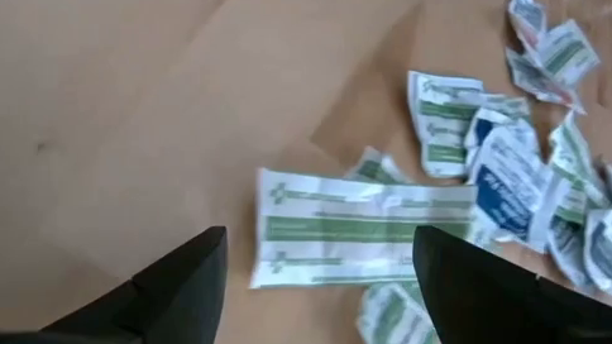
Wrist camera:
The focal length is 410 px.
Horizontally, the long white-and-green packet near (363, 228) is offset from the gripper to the right.
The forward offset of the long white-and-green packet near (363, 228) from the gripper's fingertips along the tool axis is 3 cm.
